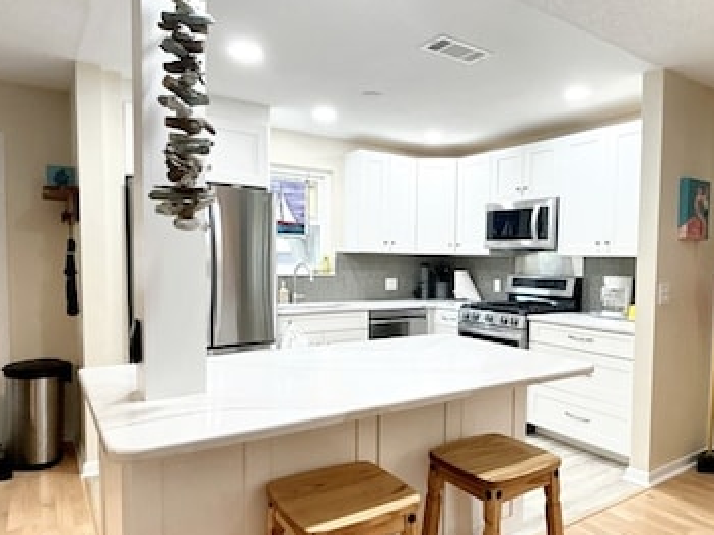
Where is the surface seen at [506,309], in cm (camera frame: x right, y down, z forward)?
(117, 32, 383)

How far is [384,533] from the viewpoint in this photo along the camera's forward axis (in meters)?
1.39

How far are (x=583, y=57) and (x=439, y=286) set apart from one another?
2.80 m

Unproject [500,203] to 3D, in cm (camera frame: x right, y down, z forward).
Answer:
(125, -54, 429)

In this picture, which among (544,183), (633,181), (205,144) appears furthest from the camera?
(544,183)

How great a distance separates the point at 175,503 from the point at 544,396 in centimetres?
280

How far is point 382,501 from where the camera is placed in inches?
56.6

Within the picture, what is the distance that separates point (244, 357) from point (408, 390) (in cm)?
84

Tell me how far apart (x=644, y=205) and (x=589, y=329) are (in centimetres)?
87

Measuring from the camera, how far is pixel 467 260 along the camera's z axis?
17.0 feet

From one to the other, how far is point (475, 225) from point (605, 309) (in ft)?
4.43

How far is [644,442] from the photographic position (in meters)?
2.83

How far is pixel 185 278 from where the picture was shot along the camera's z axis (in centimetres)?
167

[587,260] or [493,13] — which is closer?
[493,13]

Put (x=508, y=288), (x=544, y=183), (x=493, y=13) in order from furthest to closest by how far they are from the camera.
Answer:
(x=508, y=288) → (x=544, y=183) → (x=493, y=13)

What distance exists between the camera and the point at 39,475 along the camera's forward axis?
3480 millimetres

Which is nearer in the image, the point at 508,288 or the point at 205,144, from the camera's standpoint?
the point at 205,144

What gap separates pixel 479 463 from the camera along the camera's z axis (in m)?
1.70

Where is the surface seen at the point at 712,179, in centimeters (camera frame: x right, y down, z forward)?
(234, -58, 308)

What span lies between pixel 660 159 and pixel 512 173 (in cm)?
149

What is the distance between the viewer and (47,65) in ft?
11.4

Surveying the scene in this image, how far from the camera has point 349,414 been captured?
4.76 feet

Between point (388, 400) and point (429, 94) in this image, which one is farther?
point (429, 94)
